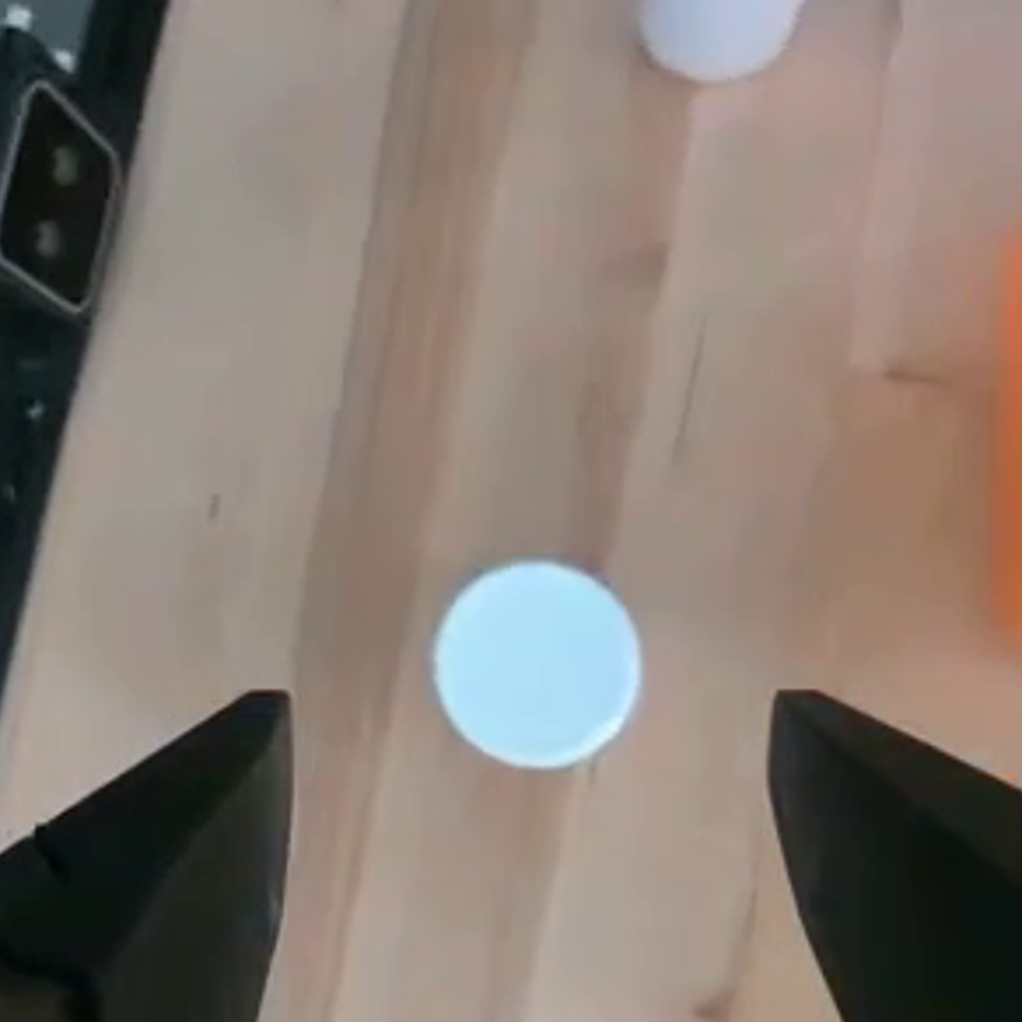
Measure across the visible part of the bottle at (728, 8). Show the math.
Actual size ≈ 3.7 cm
Edge pixels: (638, 8), (799, 8)
Size in the image = 799 - 638 = 161 px
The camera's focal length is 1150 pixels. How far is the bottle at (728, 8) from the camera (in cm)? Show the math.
Depth = focal length · actual size / size in the image = 1150 · 3.7 / 161 = 26.4 cm
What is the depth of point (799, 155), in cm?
28.1
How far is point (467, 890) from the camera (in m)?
0.27
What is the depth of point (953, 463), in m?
0.27
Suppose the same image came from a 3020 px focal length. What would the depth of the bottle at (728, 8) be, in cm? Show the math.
Depth = focal length · actual size / size in the image = 3020 · 3.7 / 161 = 69.4 cm
